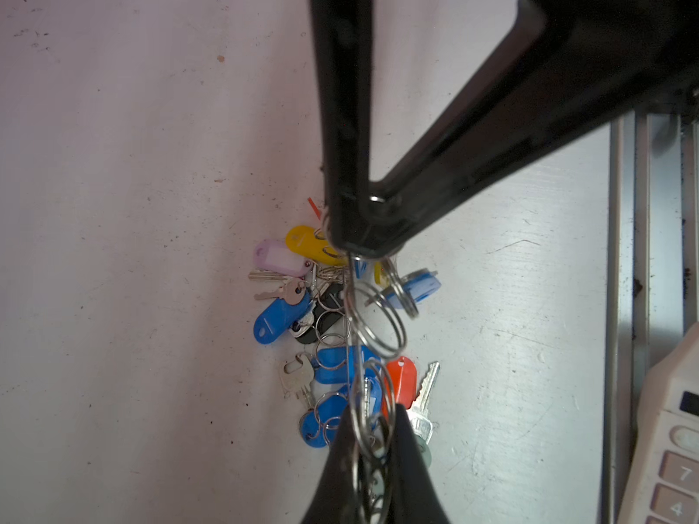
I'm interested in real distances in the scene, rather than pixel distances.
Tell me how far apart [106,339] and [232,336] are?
103mm

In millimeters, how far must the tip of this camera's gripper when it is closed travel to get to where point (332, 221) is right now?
64

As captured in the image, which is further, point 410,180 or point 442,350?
point 442,350

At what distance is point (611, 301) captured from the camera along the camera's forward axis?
180 millimetres

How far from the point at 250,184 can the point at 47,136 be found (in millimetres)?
208

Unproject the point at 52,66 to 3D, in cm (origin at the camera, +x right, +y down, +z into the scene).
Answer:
(-28.7, -17.7, 30.5)

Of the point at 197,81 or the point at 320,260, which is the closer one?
the point at 320,260

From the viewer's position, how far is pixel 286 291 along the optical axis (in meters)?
0.220

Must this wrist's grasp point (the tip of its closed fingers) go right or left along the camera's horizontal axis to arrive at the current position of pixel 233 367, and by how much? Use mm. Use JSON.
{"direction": "left", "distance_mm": 89}

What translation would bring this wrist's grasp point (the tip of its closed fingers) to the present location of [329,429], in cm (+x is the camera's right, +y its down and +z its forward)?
(-1.9, 5.3, 10.1)

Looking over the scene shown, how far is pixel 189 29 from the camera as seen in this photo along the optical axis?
28.3 cm

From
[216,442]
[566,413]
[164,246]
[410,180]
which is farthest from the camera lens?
[164,246]

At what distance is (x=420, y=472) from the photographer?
0.217 feet

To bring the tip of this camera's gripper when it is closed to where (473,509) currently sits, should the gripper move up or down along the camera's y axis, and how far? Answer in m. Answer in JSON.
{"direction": "down", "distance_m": 0.093}

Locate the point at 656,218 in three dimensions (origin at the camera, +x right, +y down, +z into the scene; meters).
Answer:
(0.209, -0.028, 0.183)

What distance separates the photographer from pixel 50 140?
289 millimetres

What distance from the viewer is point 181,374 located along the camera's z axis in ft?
0.742

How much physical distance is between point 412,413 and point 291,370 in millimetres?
87

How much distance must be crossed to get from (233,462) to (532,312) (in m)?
0.224

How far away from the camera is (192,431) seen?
0.217 m

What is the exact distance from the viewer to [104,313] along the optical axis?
24.7 cm

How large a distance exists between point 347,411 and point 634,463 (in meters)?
0.183

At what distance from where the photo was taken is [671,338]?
17.0 centimetres

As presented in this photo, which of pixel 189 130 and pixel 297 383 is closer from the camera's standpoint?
pixel 297 383

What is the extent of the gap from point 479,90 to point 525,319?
0.561 ft

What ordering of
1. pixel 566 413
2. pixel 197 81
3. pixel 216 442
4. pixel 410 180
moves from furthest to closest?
pixel 197 81 → pixel 216 442 → pixel 566 413 → pixel 410 180

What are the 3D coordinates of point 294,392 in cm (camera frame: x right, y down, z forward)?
(-3.7, 8.5, 20.8)
